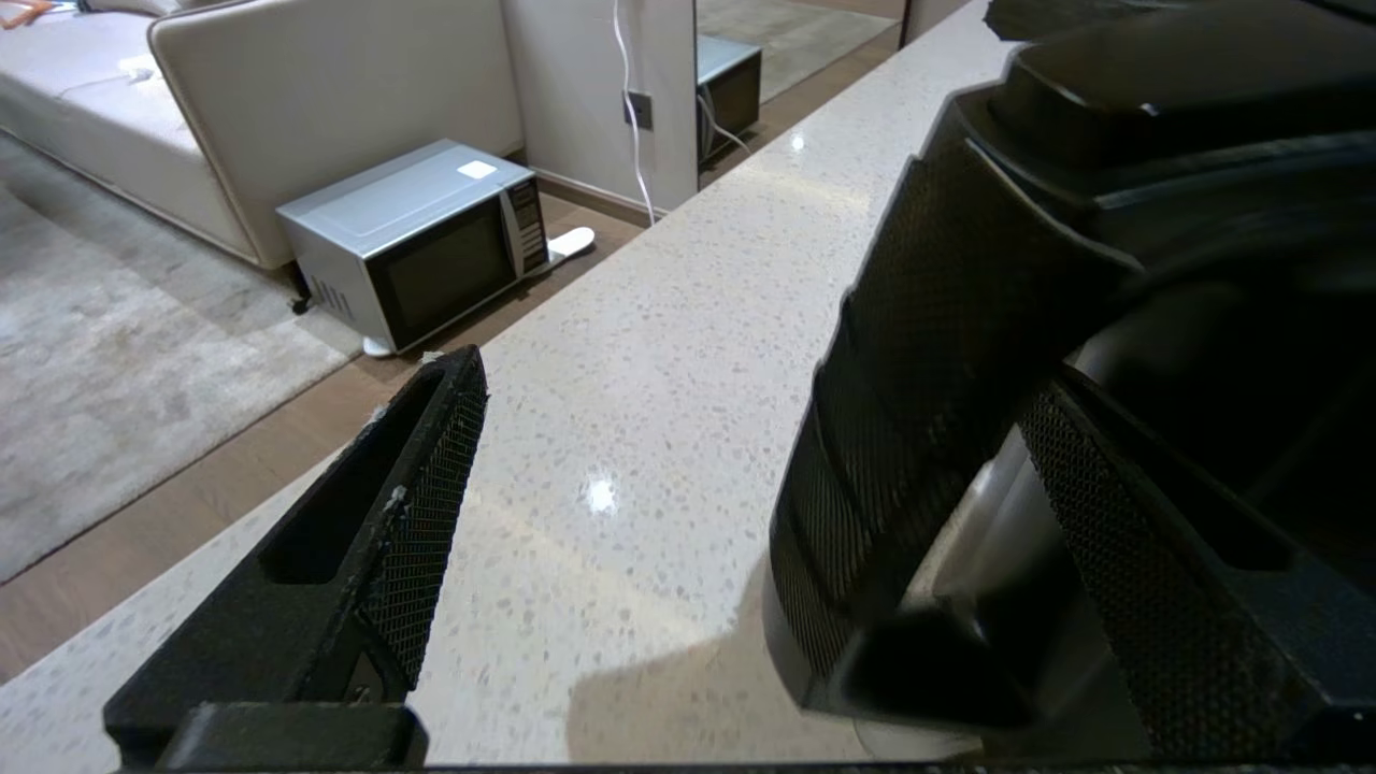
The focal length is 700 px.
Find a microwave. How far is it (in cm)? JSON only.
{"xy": [417, 238], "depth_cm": 141.0}
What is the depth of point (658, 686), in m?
0.205
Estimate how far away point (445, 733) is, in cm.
19.6
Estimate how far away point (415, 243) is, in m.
1.411
